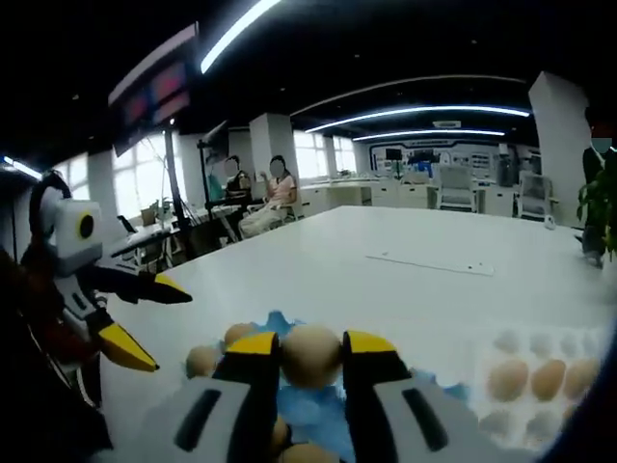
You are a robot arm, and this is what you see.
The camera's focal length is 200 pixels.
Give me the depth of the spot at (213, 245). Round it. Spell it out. one hundred eighty-nine centimetres
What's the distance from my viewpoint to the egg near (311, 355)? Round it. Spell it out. ten centimetres
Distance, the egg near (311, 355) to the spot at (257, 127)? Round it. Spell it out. four hundred seventy-nine centimetres
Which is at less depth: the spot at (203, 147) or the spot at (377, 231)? the spot at (377, 231)
